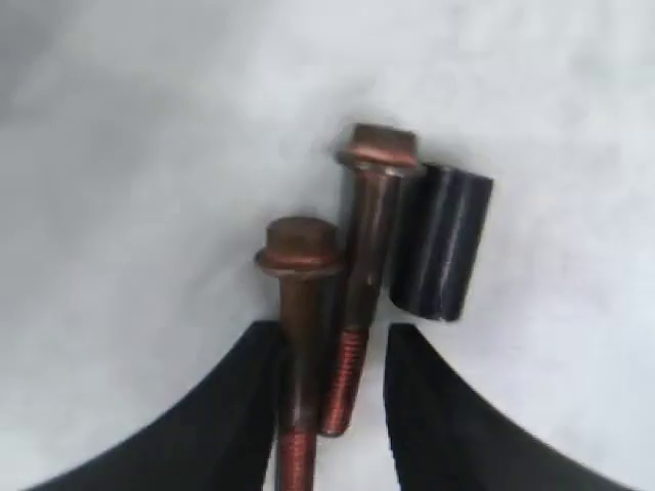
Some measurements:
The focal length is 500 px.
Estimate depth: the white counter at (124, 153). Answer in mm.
~97 mm

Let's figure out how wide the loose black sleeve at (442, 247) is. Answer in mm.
~16 mm

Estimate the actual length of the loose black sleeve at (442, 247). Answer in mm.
~32 mm

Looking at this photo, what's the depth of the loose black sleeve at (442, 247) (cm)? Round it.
~10 cm

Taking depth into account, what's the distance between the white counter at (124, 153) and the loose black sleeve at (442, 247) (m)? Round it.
~0.07 m

